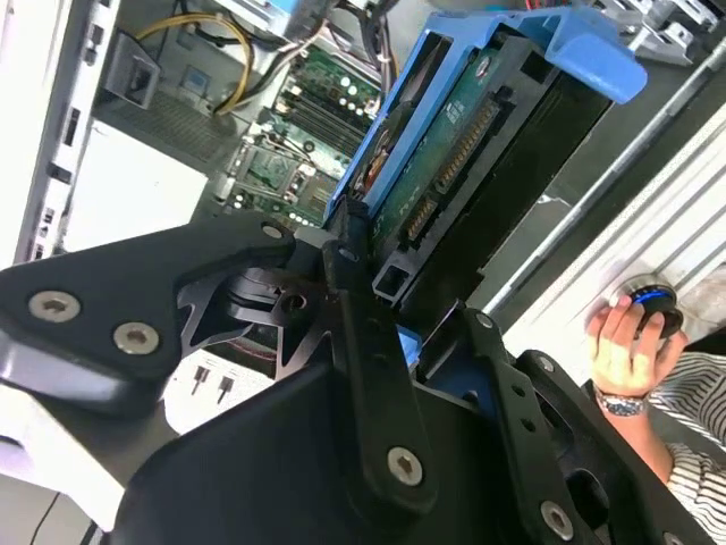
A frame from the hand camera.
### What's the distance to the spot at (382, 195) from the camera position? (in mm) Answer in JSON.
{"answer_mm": 152}

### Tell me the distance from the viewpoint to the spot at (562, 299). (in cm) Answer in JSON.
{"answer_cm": 56.0}

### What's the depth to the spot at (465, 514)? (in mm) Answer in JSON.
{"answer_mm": 67}

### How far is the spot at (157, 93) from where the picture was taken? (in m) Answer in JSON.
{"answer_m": 0.380}

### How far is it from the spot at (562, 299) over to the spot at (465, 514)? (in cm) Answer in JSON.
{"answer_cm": 54.6}

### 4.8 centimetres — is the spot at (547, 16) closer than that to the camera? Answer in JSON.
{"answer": false}

